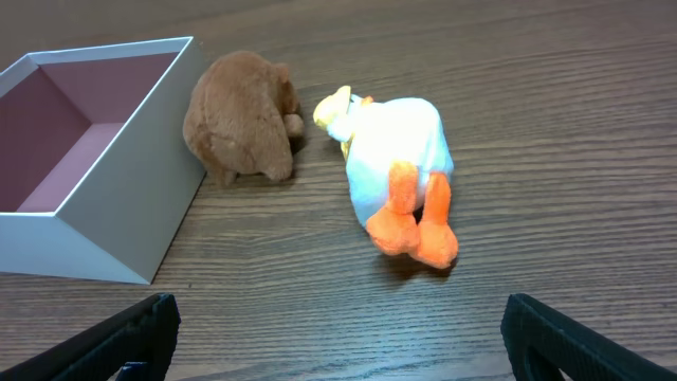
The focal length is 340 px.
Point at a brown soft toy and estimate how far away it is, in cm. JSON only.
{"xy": [243, 121], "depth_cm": 25.9}
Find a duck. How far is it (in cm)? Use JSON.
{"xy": [388, 132], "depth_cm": 21.5}
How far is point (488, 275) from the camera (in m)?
0.218
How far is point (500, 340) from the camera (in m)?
0.193
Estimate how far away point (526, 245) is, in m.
0.226
